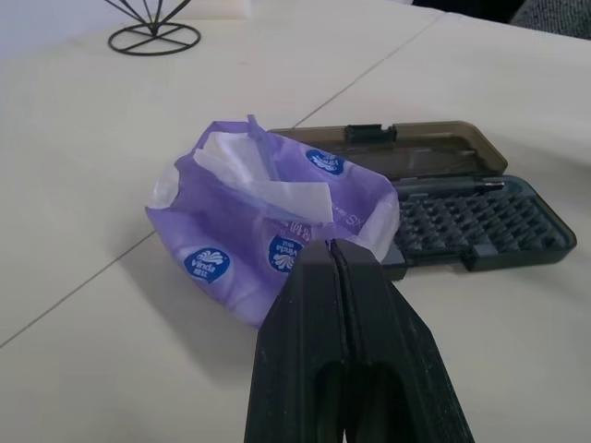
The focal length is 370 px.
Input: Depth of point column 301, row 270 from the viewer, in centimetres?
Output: 7.4 cm.
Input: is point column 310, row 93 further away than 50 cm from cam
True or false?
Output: False.
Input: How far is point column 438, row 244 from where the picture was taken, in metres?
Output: 0.230 m.
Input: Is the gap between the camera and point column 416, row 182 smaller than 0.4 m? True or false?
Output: True.
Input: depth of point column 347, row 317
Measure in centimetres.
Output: 6.4 cm.
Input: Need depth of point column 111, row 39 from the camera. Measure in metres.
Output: 0.483 m.
